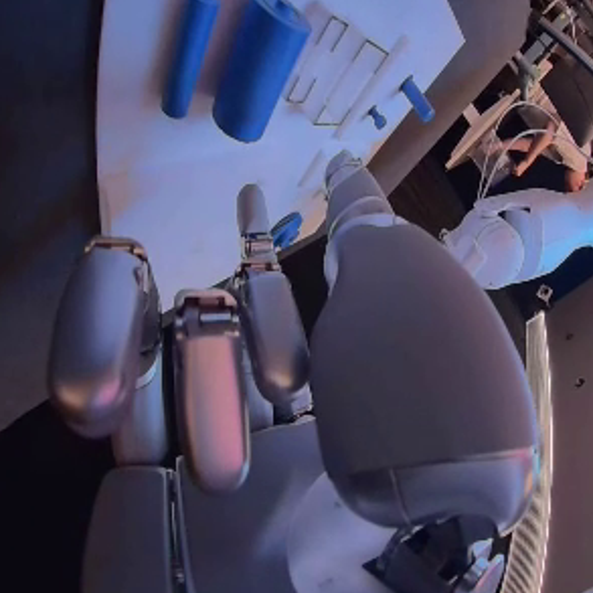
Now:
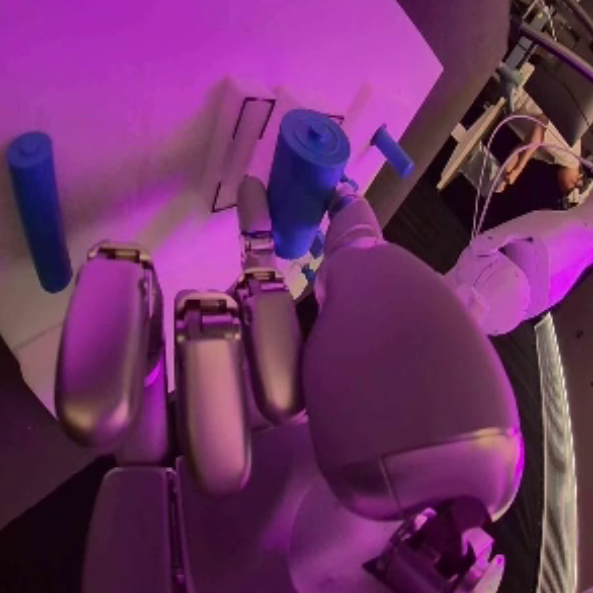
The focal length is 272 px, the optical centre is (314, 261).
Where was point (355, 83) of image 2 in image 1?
[396, 33]
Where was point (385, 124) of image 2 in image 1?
[413, 76]
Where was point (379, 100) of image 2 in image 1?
[411, 52]
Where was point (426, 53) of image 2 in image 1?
[452, 24]
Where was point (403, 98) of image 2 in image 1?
[429, 57]
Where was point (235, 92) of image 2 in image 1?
[323, 10]
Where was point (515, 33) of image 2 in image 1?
[534, 26]
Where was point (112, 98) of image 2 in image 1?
out of view
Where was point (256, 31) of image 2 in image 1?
out of view
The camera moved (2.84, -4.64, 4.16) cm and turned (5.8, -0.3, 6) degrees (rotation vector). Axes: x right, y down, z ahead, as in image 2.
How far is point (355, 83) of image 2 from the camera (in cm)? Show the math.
Same point in image 1: (396, 33)
Lens distortion: too large to triangulate
Estimated depth ~ 17.3 cm
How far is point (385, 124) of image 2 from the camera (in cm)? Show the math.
Same point in image 1: (413, 76)
Lens distortion: too large to triangulate
Estimated depth ~ 25.2 cm
